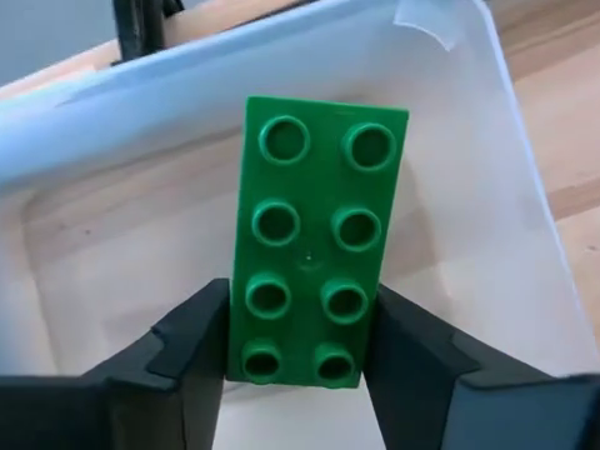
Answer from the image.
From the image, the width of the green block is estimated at 3cm.
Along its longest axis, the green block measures 6cm.
